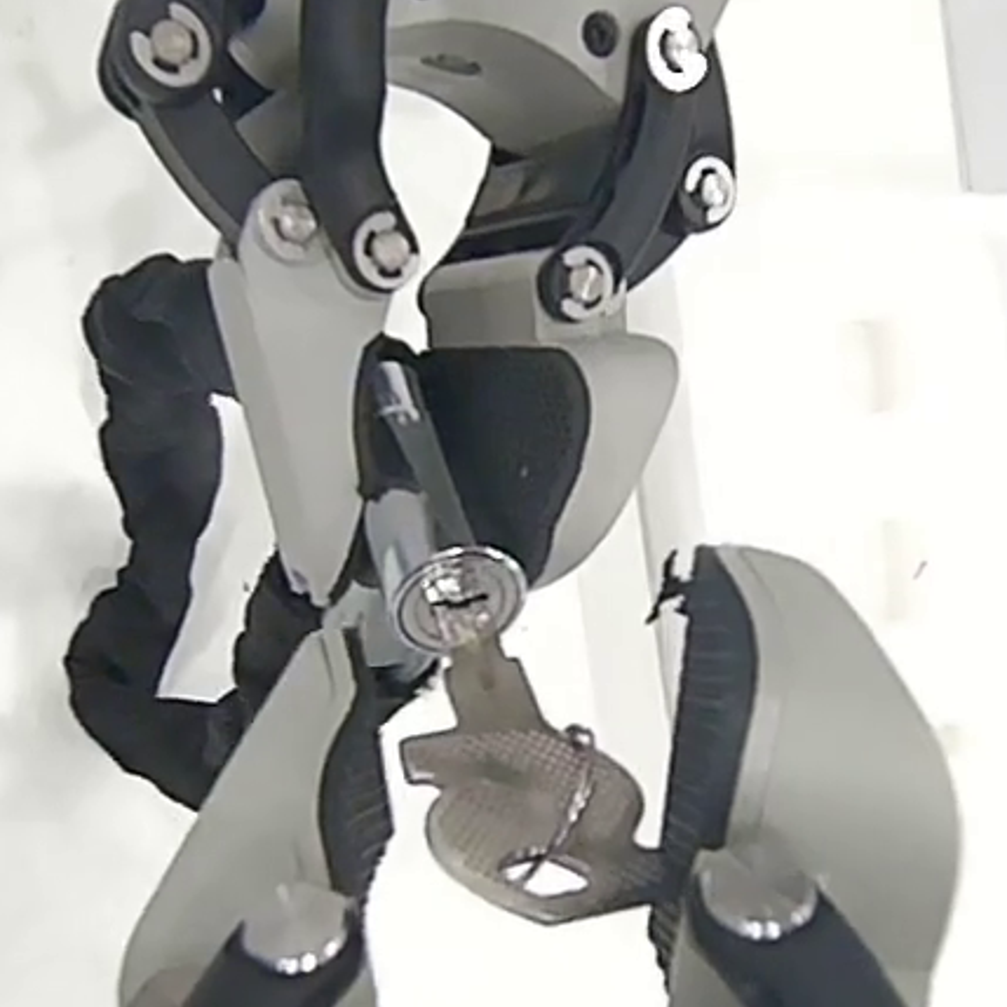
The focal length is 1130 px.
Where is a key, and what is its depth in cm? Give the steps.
Location: (531, 818)
Opposite edges: (444, 730), (625, 907)
Span in the image = √((625 - 444)² + (907 - 730)²) = 253 px
Physical span ≈ 2.9 cm
Depth = focal length · physical span / span in the image = 1130 · 2.9 / 253 = 13.0 cm
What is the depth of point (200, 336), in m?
0.174
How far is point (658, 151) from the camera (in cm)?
15.4
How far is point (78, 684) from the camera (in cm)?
36.8
